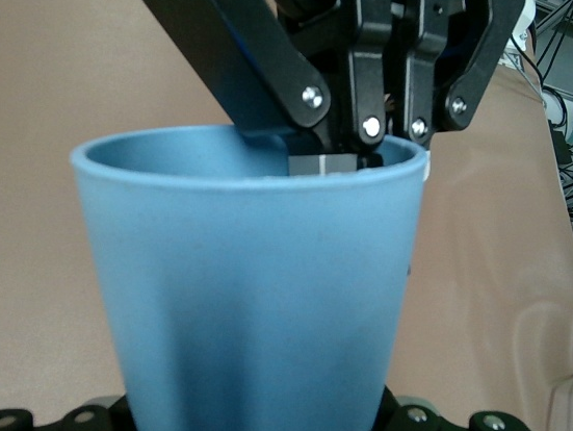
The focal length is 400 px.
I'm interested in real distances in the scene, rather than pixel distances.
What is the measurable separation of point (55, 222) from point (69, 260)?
0.049 metres

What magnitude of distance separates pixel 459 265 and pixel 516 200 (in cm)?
20.4

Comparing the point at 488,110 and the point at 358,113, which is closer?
the point at 358,113

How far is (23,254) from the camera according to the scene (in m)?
0.448

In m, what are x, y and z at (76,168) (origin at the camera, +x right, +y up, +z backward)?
(-0.040, 0.009, -0.078)

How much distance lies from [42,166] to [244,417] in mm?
498

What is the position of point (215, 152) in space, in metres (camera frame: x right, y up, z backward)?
(-0.022, 0.020, -0.127)

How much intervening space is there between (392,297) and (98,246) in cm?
6.4

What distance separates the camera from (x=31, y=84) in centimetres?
51.2

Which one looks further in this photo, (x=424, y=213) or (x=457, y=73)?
(x=424, y=213)

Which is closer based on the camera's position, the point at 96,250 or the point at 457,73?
the point at 96,250

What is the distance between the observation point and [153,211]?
0.072 metres

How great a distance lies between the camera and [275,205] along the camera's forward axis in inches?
2.77

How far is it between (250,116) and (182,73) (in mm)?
530

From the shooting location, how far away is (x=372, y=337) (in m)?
0.090

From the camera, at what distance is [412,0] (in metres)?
0.115

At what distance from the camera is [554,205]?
29.74 inches

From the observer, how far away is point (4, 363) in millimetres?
411

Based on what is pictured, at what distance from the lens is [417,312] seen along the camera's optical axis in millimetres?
581

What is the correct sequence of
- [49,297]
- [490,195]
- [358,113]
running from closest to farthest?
[358,113]
[49,297]
[490,195]

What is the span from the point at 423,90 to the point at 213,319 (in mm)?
92

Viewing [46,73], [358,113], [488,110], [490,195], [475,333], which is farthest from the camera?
[488,110]

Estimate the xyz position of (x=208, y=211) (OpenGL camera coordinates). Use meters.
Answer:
(-0.014, 0.001, -0.071)
